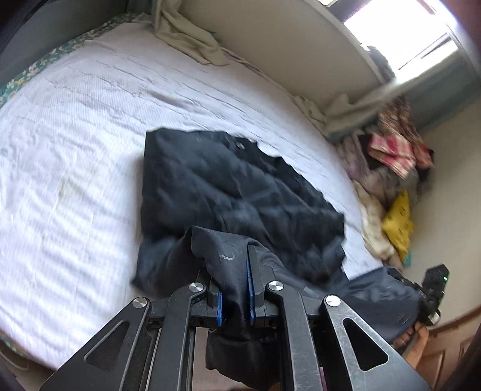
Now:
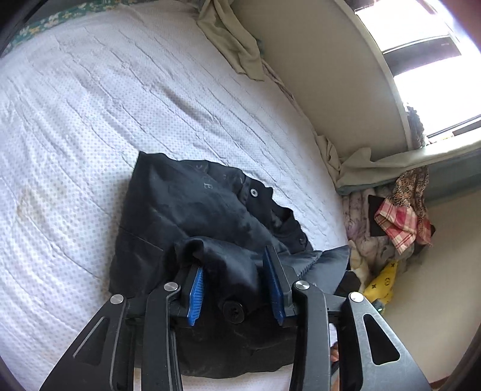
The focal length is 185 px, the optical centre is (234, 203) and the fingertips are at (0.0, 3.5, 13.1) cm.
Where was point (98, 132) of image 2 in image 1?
[111, 131]
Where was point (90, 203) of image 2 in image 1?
[118, 173]
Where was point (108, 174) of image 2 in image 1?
[127, 153]
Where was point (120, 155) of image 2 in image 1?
[132, 141]
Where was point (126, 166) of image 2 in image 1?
[138, 146]
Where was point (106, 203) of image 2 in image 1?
[130, 171]
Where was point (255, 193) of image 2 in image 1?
[242, 146]
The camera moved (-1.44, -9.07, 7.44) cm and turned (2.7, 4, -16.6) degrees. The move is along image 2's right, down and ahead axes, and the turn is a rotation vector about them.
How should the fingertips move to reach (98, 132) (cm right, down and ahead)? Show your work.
Match in image 1: (111, 131)
Lens distortion: too large to triangulate
Depth ≈ 19.6 cm
Right of the camera ≈ -19.5 cm
Down from the camera ≈ -10.1 cm
Offset = (right, down, depth) - fingertips = (-19.5, -10.1, 19.6) - (0.0, 3.5, 13.1) = (-19.5, -13.6, 6.5) cm
Between the fingers? no
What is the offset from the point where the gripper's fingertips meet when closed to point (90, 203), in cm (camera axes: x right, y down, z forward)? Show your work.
Match in image 1: (118, 173)
Lens distortion: too large to triangulate
Depth ≈ 17.2 cm
Right of the camera ≈ -17.3 cm
Down from the camera ≈ -0.1 cm
Offset = (right, down, depth) - fingertips = (-17.3, -0.1, 17.2) - (0.0, 3.5, 13.1) = (-17.3, -3.6, 4.1) cm
Between the fingers? no
